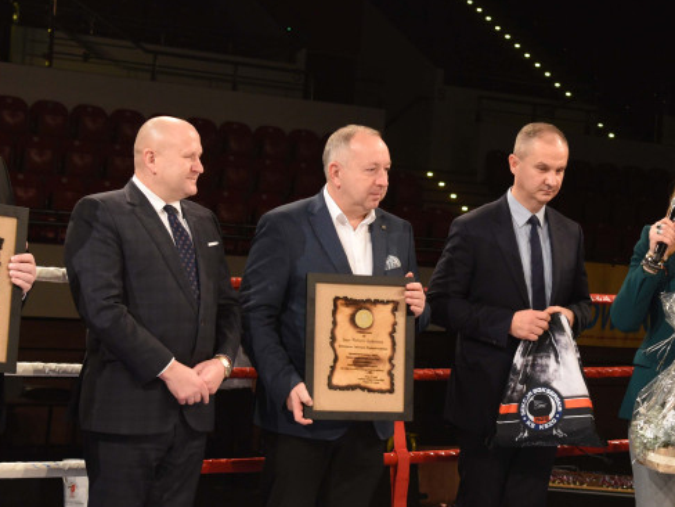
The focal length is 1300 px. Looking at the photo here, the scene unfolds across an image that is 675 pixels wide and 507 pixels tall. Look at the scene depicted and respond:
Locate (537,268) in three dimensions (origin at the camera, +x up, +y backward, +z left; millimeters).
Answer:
(-44, -3988, -615)

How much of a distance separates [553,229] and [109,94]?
8.65 m

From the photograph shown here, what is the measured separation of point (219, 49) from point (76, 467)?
10.4 metres

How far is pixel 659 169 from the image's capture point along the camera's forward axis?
14532 millimetres

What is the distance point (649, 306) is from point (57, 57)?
9.73 metres

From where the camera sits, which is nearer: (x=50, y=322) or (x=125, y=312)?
(x=125, y=312)

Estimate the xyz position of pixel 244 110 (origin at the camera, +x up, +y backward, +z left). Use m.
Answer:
(1.36, -12.66, 0.87)

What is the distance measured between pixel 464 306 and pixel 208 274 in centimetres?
81

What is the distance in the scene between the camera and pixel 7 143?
11.0 m

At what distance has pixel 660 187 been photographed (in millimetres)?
14174

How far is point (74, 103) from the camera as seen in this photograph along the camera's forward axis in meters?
11.9

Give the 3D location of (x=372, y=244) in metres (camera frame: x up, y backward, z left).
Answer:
(0.03, -3.82, -0.10)

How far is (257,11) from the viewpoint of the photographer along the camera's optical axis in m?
15.2

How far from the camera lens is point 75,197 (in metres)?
11.0

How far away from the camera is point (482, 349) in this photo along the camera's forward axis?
392cm

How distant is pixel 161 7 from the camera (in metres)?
15.0

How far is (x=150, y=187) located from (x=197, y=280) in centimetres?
27

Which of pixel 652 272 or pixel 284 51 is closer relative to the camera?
pixel 652 272

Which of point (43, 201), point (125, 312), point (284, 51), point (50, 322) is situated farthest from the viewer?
point (284, 51)

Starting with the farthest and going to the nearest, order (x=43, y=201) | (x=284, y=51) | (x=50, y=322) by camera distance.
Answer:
(x=284, y=51) > (x=43, y=201) > (x=50, y=322)

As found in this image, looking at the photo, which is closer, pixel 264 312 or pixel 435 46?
pixel 264 312

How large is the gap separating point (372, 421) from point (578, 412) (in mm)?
620

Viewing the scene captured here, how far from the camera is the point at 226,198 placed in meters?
11.6
